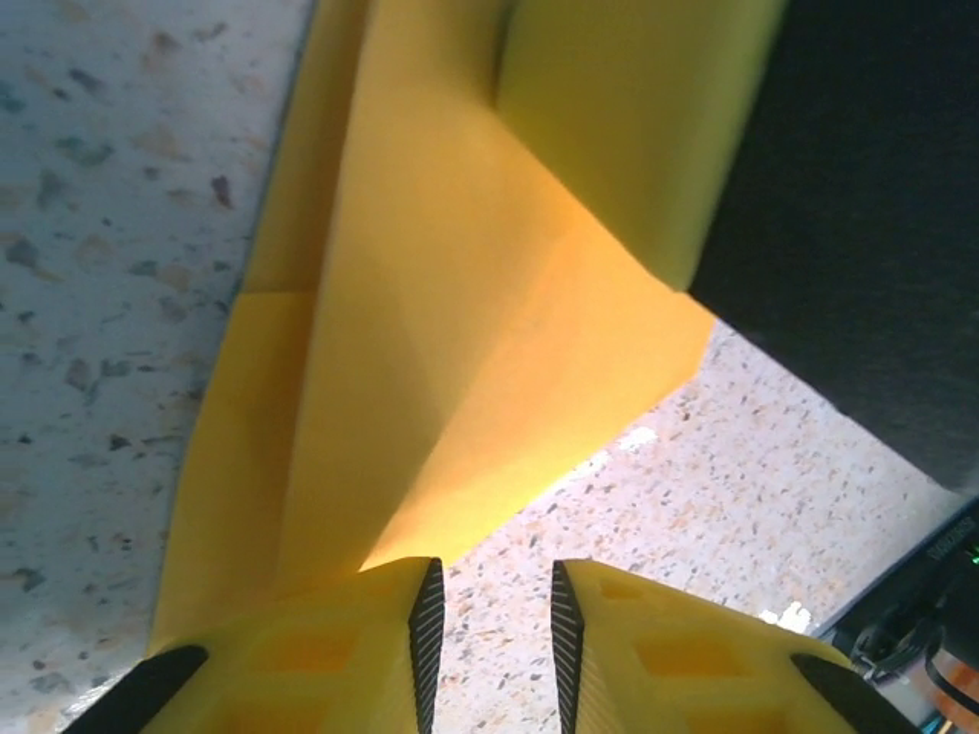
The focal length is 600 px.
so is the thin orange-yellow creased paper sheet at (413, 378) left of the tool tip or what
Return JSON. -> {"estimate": true}
